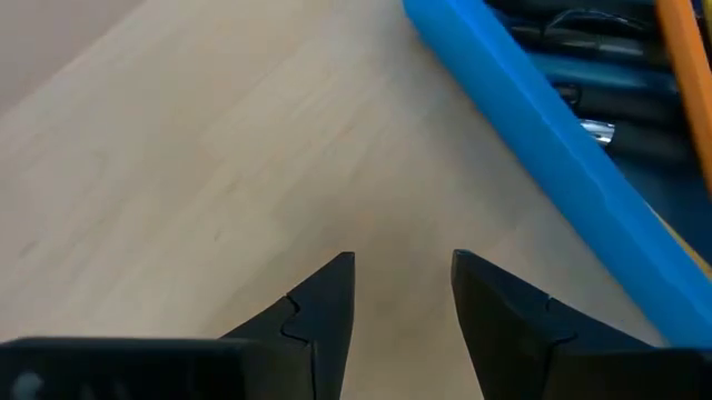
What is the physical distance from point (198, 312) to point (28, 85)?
0.092m

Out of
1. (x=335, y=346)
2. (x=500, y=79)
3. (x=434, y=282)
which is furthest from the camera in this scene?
(x=434, y=282)

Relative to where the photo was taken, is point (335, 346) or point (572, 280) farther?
point (572, 280)

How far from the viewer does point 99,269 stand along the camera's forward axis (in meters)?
0.112

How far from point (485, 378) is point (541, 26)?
10.7cm

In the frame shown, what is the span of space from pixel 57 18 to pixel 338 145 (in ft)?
0.334

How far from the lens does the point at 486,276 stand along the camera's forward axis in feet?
0.276

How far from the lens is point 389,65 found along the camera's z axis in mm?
124

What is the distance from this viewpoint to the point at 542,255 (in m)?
0.123

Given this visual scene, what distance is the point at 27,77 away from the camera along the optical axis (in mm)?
115

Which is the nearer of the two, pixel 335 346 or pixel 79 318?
pixel 335 346

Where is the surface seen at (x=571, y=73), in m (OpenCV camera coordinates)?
(0.068, -0.042, 0.115)

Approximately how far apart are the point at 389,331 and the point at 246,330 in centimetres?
6.7

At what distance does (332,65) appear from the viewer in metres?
0.123

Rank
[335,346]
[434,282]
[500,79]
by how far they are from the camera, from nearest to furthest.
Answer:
[335,346] → [500,79] → [434,282]

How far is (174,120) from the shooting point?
118 millimetres

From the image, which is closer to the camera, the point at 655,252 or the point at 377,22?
the point at 655,252

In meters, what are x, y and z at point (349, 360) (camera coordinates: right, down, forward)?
(-0.003, 0.050, 0.115)

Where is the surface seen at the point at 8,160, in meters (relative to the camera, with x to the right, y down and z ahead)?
(-0.110, -0.014, 0.112)

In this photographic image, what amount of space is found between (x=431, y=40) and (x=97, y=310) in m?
0.135

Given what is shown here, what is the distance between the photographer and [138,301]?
0.366 ft

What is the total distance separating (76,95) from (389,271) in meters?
0.117

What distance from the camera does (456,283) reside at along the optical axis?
0.322ft
